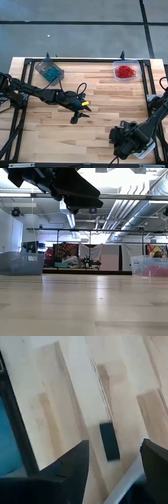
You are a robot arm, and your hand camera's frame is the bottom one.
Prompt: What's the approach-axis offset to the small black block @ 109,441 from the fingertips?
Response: Roughly 0.105 metres.

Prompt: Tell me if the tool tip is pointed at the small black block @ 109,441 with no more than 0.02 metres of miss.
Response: Nope.

